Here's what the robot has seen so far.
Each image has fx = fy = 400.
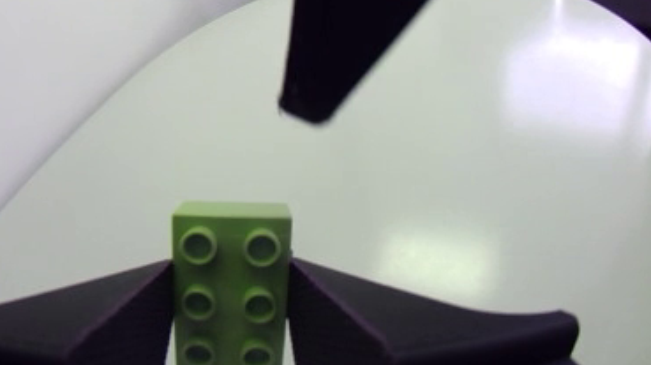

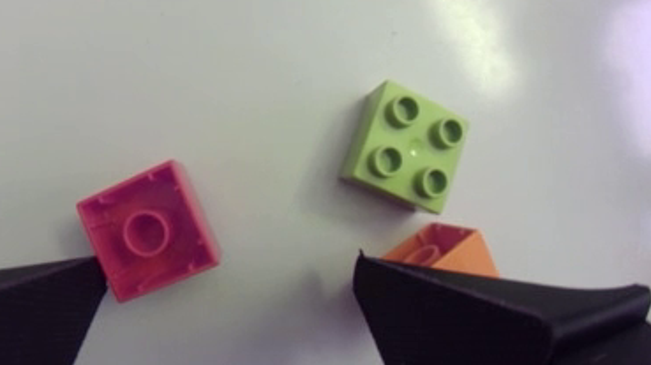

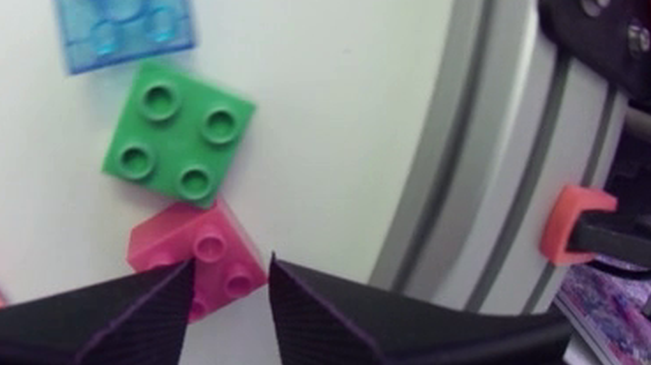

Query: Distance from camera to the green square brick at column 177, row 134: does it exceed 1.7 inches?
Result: yep
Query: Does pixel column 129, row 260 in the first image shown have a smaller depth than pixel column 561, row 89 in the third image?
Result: nope
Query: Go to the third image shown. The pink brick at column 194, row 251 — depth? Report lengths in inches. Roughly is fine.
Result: approx. 4 inches
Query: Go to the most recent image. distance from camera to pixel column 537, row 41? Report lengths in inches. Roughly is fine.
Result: approx. 4 inches
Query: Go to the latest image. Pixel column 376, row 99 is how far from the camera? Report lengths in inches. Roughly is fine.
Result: approx. 5 inches
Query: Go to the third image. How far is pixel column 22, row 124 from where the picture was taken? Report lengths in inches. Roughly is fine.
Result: approx. 4 inches
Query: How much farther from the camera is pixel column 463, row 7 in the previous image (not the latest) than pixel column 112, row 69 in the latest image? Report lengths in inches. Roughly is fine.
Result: 2 inches
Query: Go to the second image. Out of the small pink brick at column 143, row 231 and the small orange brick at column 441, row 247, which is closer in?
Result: the small pink brick
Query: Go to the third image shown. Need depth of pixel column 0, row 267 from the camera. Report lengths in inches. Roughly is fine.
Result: approx. 4 inches
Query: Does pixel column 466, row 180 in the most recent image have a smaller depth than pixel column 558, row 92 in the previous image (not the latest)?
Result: yep
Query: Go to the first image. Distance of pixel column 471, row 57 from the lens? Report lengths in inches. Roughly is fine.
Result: approx. 20 inches
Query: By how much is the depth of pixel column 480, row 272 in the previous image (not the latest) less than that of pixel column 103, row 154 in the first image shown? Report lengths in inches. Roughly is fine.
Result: 16 inches
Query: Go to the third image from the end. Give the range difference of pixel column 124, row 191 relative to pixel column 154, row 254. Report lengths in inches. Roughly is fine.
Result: approx. 3 inches
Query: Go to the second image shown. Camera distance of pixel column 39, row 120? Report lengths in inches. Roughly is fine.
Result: approx. 4 inches
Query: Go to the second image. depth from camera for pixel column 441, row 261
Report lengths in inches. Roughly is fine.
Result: approx. 4 inches
